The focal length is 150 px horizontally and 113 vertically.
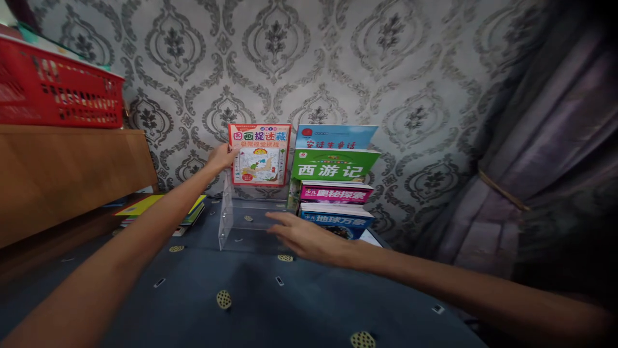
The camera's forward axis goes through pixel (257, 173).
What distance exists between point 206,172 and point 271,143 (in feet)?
0.68

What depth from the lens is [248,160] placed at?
44.8cm

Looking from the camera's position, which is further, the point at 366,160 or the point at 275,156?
the point at 275,156

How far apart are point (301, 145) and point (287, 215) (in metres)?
0.22

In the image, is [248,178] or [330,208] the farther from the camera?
[248,178]

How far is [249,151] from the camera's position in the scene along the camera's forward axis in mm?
436

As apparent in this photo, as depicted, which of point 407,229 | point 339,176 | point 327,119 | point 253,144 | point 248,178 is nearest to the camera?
point 339,176

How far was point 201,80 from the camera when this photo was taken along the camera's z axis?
56.5 cm

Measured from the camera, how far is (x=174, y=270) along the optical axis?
377 millimetres

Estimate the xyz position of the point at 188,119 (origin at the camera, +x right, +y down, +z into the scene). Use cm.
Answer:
(-28.8, -29.7, 63.3)

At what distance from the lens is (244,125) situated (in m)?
0.41

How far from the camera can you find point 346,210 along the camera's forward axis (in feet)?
1.12

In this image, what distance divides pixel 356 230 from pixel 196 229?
0.49 metres

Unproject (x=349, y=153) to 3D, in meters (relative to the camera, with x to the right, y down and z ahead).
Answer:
(0.197, -0.056, 0.325)

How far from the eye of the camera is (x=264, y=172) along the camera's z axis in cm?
45.8

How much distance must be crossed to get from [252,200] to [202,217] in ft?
0.86

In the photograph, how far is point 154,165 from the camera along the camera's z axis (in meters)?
0.75

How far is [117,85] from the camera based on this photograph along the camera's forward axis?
47.0 cm

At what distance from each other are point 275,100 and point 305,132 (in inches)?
12.85

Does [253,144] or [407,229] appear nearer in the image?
[253,144]

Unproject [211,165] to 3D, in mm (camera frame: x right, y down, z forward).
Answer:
(-101, -24, 332)

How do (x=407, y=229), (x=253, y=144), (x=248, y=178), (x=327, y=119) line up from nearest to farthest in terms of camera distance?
(x=253, y=144) < (x=248, y=178) < (x=327, y=119) < (x=407, y=229)

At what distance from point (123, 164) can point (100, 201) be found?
7.39 inches
